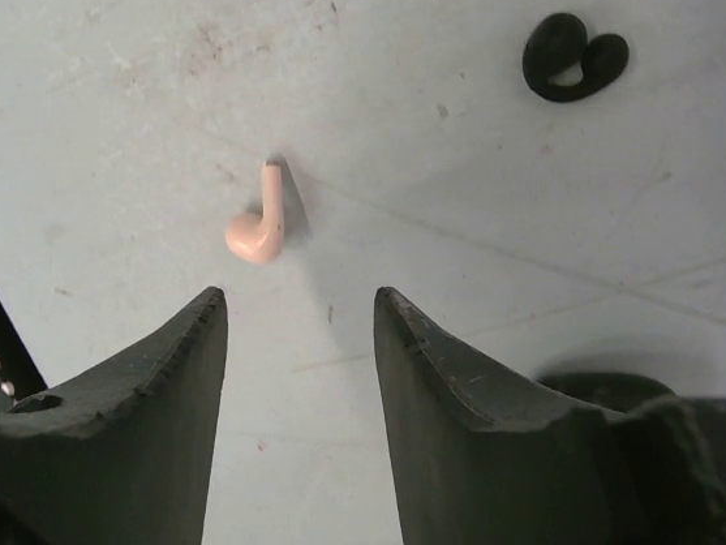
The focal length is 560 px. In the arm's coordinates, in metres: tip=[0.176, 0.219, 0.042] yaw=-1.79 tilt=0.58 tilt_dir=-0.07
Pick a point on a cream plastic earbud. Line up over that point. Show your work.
Cream plastic earbud: at (256, 232)
Going straight down, the gripper lands at: (310, 251)
Error right in the image ≈ -0.018 m
Error up in the image ≈ 0.007 m
Image right, in the arm's axes = (cos(yaw), sin(yaw)) = (cos(-1.79), sin(-1.79)) = (-0.217, -0.976)
Image up, in the arm's axes = (-sin(yaw), cos(yaw)) = (0.976, -0.217)
Move = error right · image right + error up · image up = -0.018 · (-0.217, -0.976) + 0.007 · (0.976, -0.217) = (0.011, 0.016) m
New position = tip + move = (0.176, 0.219) + (0.011, 0.016) = (0.187, 0.235) m
Distance to move = √(0.011² + 0.016²) = 0.019 m
Already lined up (within 0.02 m)? 0.019 < 0.02, so yes
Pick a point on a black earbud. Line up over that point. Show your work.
Black earbud: at (558, 48)
Going straight down, the gripper lands at: (310, 251)
Error right in the image ≈ 0.068 m
Error up in the image ≈ 0.063 m
Image right, in the arm's axes = (cos(yaw), sin(yaw)) = (cos(-1.79), sin(-1.79)) = (-0.217, -0.976)
Image up, in the arm's axes = (-sin(yaw), cos(yaw)) = (0.976, -0.217)
Move = error right · image right + error up · image up = 0.068 · (-0.217, -0.976) + 0.063 · (0.976, -0.217) = (0.047, -0.080) m
New position = tip + move = (0.176, 0.219) + (0.047, -0.080) = (0.223, 0.139) m
Distance to move = √(0.047² + (-0.080)²) = 0.093 m
Already lined up (within 0.02 m)? 0.093 ≥ 0.02, so no
